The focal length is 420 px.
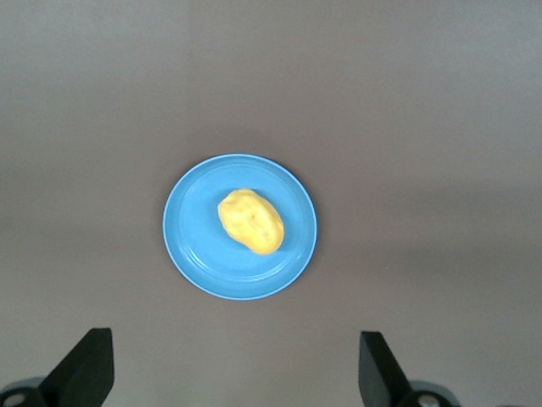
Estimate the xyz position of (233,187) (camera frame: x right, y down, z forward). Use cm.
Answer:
(-4.8, -2.1, 54.4)

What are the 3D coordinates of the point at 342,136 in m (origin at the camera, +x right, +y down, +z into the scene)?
(0.091, -0.084, 0.531)

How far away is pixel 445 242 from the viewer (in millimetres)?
565

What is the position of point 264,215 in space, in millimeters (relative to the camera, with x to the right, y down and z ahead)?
(-8, 14, 507)

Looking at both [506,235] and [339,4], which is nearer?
[339,4]

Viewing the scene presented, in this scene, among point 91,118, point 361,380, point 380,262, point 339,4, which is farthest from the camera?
point 380,262

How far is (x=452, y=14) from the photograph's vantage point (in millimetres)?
488

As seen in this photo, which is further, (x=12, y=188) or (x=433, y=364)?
(x=433, y=364)

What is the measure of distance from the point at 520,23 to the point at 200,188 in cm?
43.6

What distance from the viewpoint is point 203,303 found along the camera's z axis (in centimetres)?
60.0

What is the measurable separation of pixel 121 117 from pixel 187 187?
4.80 inches

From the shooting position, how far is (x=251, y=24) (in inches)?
19.60

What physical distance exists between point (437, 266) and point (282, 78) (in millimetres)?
325

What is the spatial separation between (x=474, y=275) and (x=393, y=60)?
30.9cm

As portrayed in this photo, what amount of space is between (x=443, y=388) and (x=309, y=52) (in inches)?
20.15

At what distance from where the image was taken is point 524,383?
2.029 feet

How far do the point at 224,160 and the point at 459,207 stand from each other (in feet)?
1.02

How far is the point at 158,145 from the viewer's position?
54.1 cm

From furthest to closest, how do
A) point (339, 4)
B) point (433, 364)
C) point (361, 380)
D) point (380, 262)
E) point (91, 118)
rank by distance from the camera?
point (433, 364)
point (380, 262)
point (91, 118)
point (339, 4)
point (361, 380)

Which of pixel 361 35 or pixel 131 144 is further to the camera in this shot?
pixel 131 144

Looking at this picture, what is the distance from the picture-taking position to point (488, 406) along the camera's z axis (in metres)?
0.63

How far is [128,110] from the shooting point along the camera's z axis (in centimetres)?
53.0

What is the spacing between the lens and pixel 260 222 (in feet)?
1.66
